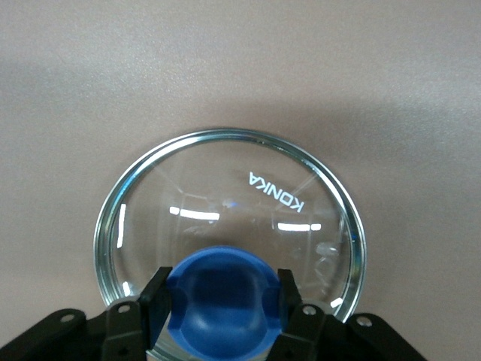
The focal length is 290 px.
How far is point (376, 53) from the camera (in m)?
0.163
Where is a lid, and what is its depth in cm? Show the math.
Pixel: (244, 189)
Endpoints: (101, 211), (362, 230)
Apparent span = √((362 - 101)² + (230 - 211)²) = 262 px
Real span ≈ 16.6 cm
Depth = focal length × real span / apparent span = 290 × 16.6 / 262 = 18.4 cm
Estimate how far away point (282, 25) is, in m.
0.161
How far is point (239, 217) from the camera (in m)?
0.188
